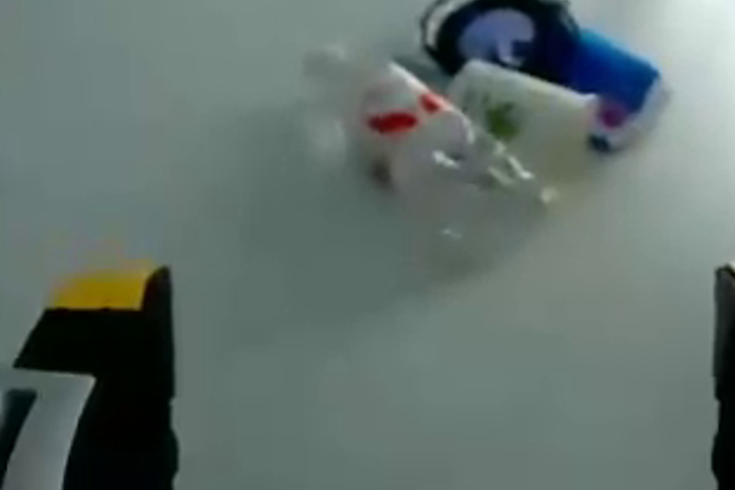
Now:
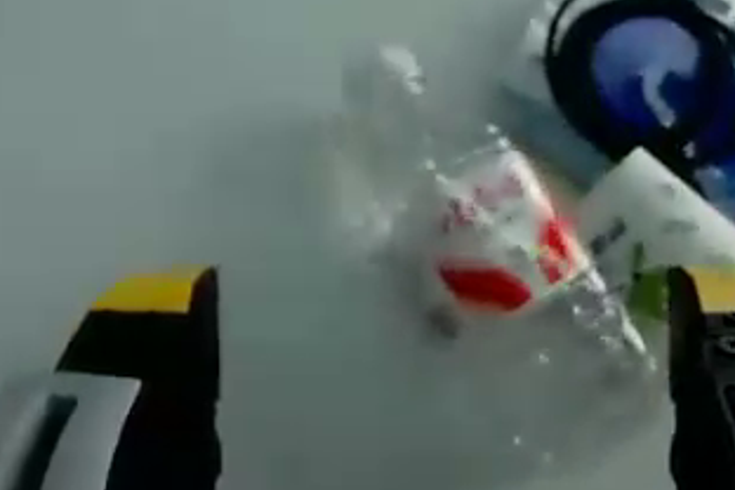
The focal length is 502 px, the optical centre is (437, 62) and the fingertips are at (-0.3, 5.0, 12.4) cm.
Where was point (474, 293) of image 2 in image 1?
[389, 127]
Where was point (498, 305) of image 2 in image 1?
[403, 127]
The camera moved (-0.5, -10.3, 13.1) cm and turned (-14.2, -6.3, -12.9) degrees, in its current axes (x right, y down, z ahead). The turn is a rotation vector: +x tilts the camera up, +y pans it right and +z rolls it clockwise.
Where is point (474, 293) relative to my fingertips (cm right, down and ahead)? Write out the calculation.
Match in image 1: (389, 127)
Lens distortion: noticeable, but triangulation still works here
Corrected for the turn = (389, 127) rotated by (14.2, 6.3, 12.9) degrees = (445, -3)
Shift in y = -3 - 293 = -296 px
Pixels from centre = -3 - 62 = -65 px
Depth = (focal length * move down - pixels from centre * move ahead) / shift = (502 * (-10.3) - (-65) * 13.1) / (-296) = (-5170.6 - (-851.5)) / (-296) = -4319.1 / (-296) = 14.6 cm
Right of the camera ≈ 1.2 cm
Down from the camera ≈ 7.3 cm
Offset = (right, down, depth) - fingertips = (1.2, 7.3, 14.6) - (-0.3, 5.0, 12.4) = (1.5, 2.3, 2.2) cm
If I closed now, would that point be between the fingertips? no
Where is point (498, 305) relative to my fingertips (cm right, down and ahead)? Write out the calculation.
Match in image 1: (403, 127)
Lens distortion: noticeable, but triangulation still works here
Corrected for the turn = (403, 127) rotated by (14.2, 6.3, 12.9) degrees = (458, 0)
Shift in y = 0 - 305 = -305 px
Pixels from centre = 0 - 62 = -62 px
Depth = (focal length * move down - pixels from centre * move ahead) / shift = (502 * (-10.3) - (-62) * 13.1) / (-305) = (-5170.6 - (-812.2)) / (-305) = -4358.4 / (-305) = 14.3 cm
Right of the camera ≈ 1.9 cm
Down from the camera ≈ 7.6 cm
Offset = (right, down, depth) - fingertips = (1.9, 7.6, 14.3) - (-0.3, 5.0, 12.4) = (2.2, 2.6, 1.9) cm
If I closed now, would that point be between the fingertips? no
